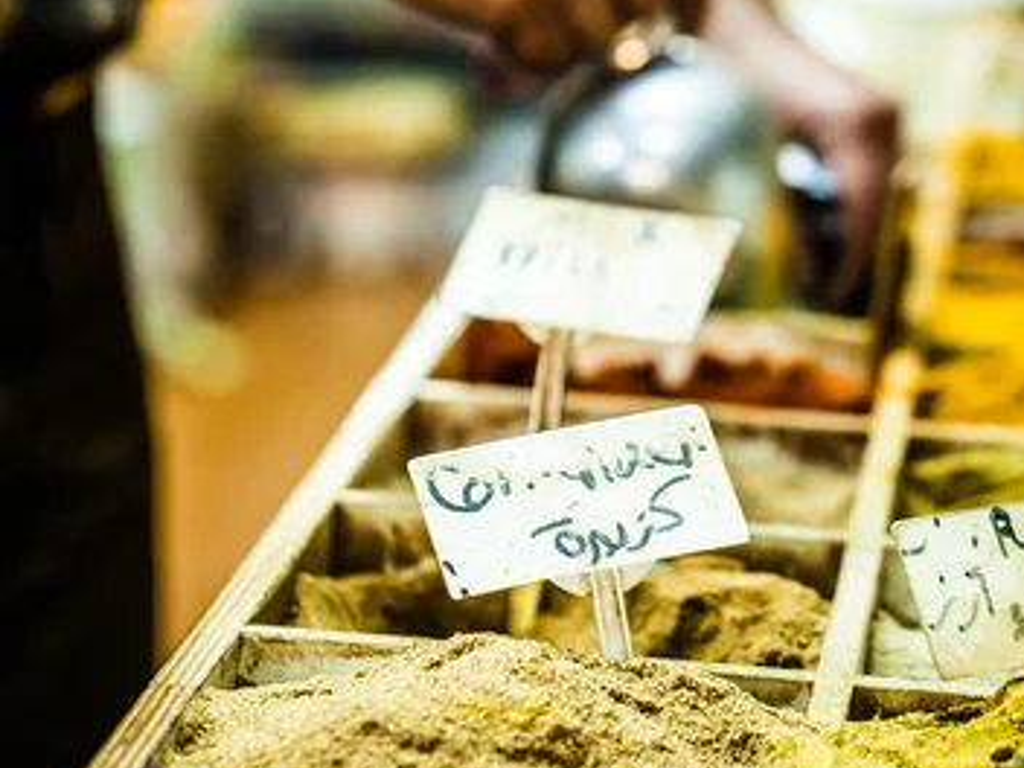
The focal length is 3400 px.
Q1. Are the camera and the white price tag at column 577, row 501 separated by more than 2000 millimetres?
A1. No

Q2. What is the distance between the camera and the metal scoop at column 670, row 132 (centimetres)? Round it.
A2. 142 centimetres

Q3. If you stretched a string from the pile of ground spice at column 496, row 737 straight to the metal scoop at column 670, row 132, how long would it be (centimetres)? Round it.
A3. 46 centimetres

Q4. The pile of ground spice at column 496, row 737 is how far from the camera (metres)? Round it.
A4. 1.01 metres

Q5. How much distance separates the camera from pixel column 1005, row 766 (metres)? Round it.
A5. 1.02 metres

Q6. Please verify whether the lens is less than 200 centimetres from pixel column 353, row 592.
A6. Yes

